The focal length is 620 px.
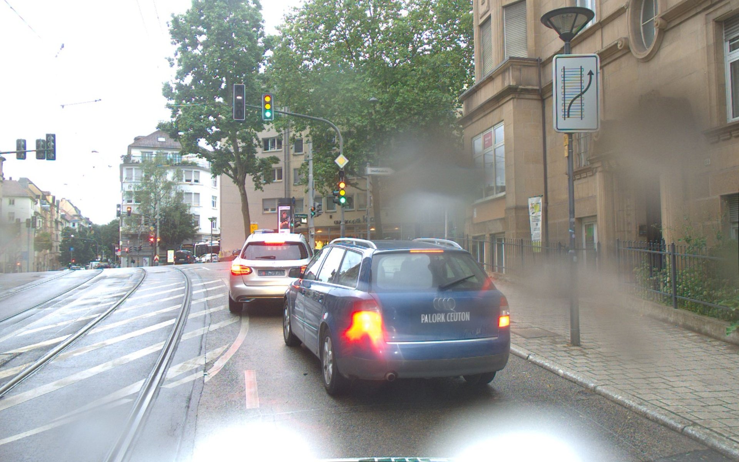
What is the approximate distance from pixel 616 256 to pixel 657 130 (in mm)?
2838

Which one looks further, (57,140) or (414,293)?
(57,140)

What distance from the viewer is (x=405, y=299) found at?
534 centimetres

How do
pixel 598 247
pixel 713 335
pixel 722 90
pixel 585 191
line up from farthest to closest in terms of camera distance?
pixel 585 191, pixel 598 247, pixel 722 90, pixel 713 335

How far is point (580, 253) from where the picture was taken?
16.5 meters

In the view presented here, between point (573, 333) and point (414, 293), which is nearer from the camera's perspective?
point (414, 293)

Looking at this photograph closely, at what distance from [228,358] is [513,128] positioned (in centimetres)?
1268

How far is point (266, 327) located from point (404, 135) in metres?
42.2

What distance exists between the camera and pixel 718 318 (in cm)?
857

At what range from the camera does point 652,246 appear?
12.0 m

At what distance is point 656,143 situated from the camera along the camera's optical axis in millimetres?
12498

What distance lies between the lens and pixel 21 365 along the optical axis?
24.5ft

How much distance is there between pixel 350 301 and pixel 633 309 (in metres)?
7.36

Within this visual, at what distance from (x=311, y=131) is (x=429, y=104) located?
46.9 ft

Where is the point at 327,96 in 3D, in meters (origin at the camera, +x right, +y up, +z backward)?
(-3.74, 9.68, -48.38)

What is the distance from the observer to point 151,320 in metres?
10.9

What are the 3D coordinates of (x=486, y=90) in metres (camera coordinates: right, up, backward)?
(3.60, 4.24, -20.17)

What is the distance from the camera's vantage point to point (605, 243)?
1428cm

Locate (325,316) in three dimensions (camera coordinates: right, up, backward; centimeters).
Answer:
(-50, -86, -628)

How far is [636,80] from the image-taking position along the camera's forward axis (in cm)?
1413

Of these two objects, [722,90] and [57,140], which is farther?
[57,140]

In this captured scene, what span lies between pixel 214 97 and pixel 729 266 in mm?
49405

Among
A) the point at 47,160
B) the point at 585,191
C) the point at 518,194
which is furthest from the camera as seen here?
the point at 47,160
